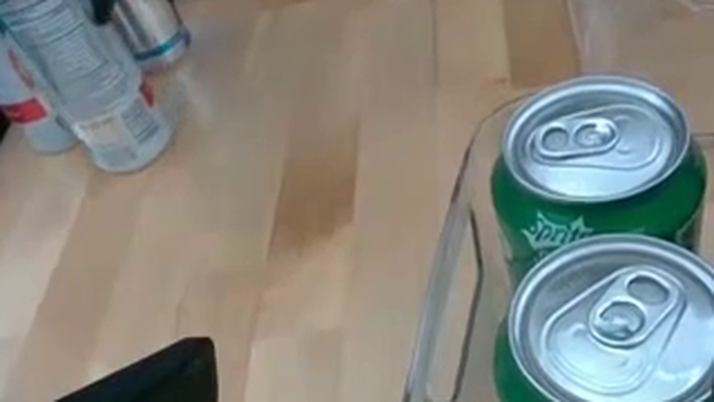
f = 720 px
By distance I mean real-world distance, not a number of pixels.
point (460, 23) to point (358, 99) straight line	9 cm
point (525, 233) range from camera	22 cm
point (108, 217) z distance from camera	46 cm
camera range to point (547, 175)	21 cm
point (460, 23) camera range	50 cm
